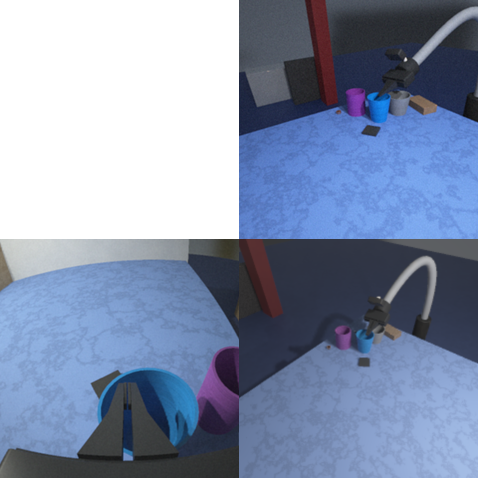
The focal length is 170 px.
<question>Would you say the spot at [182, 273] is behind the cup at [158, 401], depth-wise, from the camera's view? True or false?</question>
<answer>True.</answer>
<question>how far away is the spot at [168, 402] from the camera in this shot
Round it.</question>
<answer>7 inches.</answer>
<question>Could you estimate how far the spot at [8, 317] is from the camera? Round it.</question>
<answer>20 inches.</answer>
